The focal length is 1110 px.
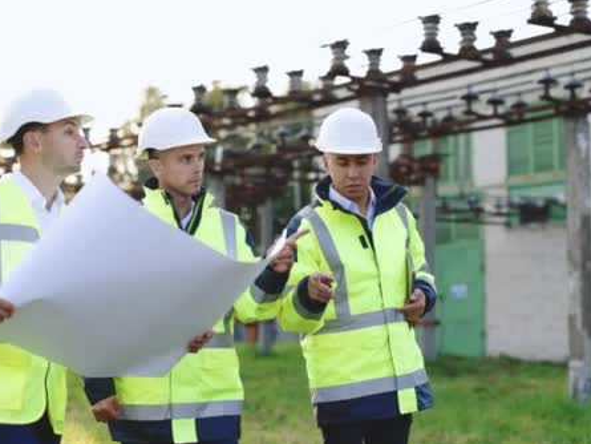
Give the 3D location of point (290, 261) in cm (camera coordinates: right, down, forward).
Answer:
(-2, 13, 380)

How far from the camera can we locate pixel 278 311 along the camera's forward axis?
4090 millimetres

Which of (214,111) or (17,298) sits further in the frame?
(214,111)

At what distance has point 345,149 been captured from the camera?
4.25 metres

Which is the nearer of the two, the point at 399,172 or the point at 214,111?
the point at 214,111

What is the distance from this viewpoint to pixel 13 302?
2827mm

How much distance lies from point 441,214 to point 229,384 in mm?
18510

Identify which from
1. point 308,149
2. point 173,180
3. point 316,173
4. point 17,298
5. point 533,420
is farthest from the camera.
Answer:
point 316,173

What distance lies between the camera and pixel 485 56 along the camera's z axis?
1107cm

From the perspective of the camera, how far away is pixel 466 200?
70.3 ft

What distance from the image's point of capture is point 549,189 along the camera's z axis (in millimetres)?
20585

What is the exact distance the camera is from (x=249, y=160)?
646 inches

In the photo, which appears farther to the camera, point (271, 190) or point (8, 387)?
point (271, 190)

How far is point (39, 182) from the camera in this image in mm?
3533

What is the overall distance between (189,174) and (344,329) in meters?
0.86

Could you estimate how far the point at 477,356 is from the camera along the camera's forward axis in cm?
2174

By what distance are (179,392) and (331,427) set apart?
0.78 m

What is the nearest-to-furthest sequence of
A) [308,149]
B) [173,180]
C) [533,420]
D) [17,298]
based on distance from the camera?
[17,298] < [173,180] < [533,420] < [308,149]

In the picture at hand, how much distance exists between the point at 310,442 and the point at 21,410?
18.2ft

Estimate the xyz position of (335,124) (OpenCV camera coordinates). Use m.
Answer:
(0.16, -0.38, 4.31)

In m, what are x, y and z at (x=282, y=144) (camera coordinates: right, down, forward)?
(-0.19, -1.14, 16.17)

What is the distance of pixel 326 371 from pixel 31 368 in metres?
1.29

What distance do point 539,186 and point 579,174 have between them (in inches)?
324
